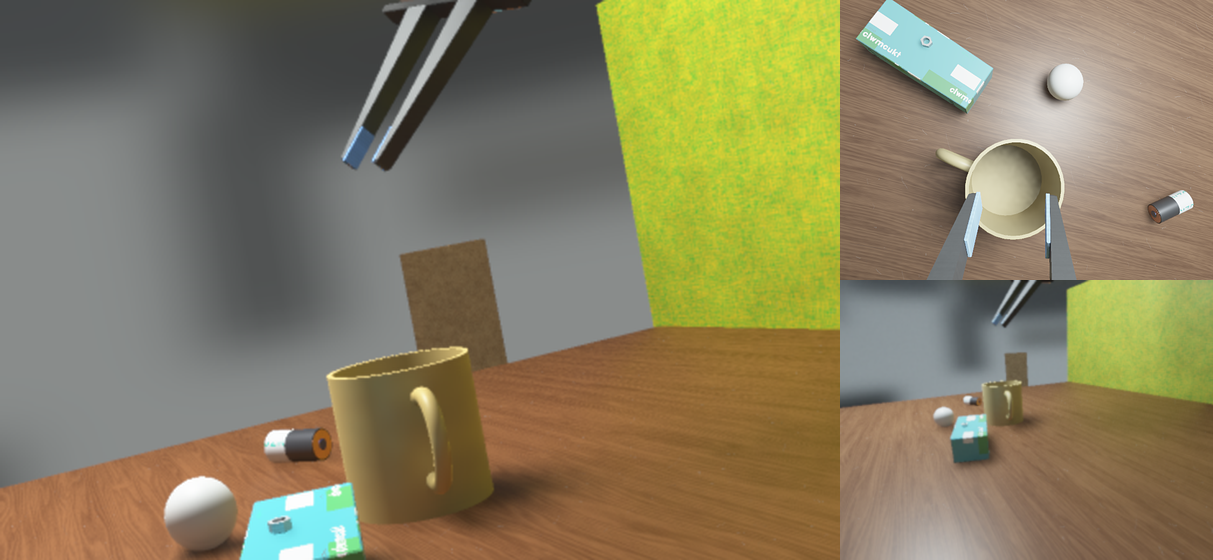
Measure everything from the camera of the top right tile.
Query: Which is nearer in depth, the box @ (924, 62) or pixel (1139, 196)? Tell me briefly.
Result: Looks like the box @ (924, 62).
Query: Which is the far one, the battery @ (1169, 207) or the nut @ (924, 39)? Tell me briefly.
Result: Looks like the battery.
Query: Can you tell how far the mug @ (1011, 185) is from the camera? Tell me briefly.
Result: 32.7 centimetres, roughly.
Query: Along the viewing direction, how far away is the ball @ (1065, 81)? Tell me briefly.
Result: Looks like 30.5 centimetres.
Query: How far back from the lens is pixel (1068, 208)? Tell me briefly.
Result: Roughly 34.1 centimetres from the viewpoint.
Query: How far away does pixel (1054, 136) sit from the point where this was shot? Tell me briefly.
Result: About 34.3 centimetres from the camera.
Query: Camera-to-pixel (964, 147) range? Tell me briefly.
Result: Roughly 32.5 centimetres.
